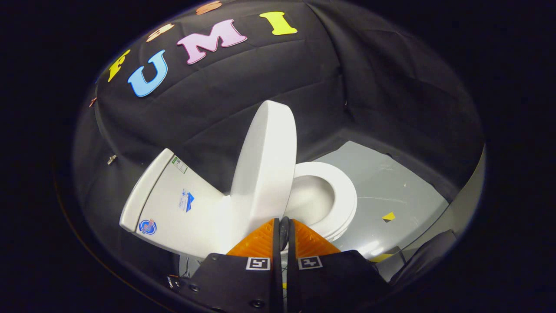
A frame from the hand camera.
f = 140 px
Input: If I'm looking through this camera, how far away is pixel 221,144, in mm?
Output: Depth: 843mm.
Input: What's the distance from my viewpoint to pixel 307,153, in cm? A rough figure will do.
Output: Pixel 307,153 sits about 110cm away.
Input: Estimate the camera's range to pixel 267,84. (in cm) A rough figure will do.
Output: It's 69cm away.
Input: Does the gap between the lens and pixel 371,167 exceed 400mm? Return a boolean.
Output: True
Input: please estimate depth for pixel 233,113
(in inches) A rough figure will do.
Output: Maybe 29in.
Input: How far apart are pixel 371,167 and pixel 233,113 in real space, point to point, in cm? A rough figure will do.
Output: approx 93cm
